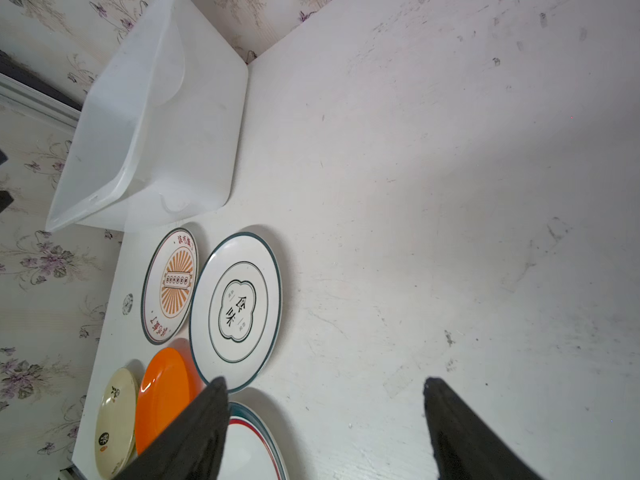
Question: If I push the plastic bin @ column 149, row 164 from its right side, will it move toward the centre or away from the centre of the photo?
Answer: Away from the centre

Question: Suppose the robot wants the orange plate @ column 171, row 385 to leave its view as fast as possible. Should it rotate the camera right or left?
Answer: Right

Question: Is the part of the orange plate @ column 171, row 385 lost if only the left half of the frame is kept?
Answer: No

